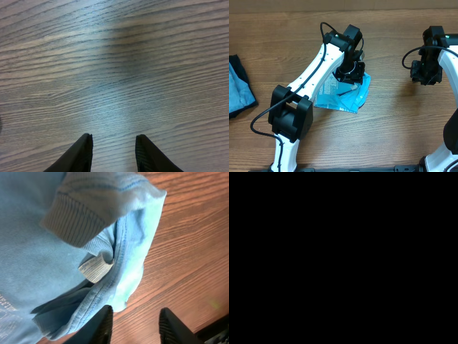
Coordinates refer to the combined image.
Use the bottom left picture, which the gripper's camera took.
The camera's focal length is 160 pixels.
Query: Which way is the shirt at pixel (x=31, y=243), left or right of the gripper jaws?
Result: left
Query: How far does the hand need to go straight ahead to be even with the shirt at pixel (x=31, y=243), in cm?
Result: 6.3
